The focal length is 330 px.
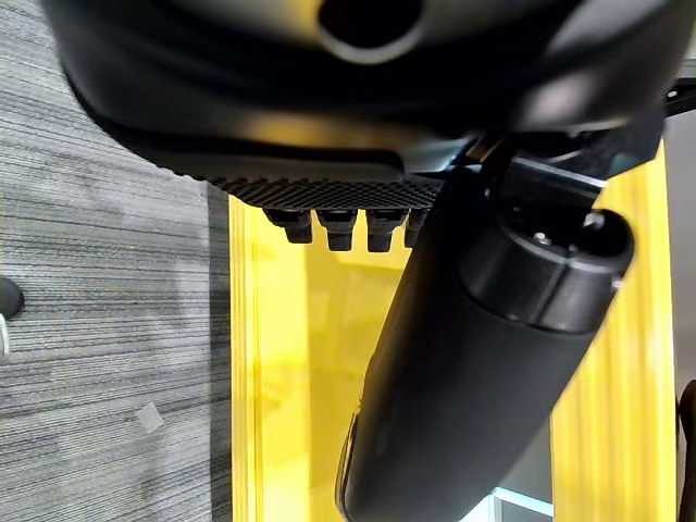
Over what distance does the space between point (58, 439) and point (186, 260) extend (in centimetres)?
27.9

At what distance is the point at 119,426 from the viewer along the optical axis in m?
0.46

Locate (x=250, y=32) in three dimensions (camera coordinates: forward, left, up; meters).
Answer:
(0.040, 0.014, 0.029)

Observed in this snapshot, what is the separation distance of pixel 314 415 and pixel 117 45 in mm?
468

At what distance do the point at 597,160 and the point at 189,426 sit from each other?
61.7 centimetres

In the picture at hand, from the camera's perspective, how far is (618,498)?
15.6 centimetres

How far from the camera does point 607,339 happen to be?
0.16 m

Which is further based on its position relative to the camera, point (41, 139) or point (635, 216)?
point (41, 139)

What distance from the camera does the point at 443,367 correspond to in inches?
2.07

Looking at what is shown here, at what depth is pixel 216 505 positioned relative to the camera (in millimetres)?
540

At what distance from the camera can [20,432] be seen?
390 mm

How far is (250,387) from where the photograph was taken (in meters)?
0.40

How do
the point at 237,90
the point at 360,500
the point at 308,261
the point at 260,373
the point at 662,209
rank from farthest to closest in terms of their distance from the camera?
the point at 308,261
the point at 260,373
the point at 662,209
the point at 360,500
the point at 237,90

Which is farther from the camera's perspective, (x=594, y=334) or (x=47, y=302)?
(x=47, y=302)

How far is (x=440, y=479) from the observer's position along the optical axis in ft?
0.20

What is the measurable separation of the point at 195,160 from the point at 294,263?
386 millimetres

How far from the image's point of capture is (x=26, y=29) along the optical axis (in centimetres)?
40.8

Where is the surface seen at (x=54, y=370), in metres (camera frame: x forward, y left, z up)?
(0.415, 0.395, -0.123)

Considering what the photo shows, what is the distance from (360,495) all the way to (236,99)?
3.05 inches

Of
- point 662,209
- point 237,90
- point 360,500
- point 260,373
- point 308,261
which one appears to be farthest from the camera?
point 308,261

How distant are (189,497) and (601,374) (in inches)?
23.93

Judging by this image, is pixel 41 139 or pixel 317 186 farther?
pixel 41 139

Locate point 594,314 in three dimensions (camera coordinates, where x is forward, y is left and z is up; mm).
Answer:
(48, -34, -6)
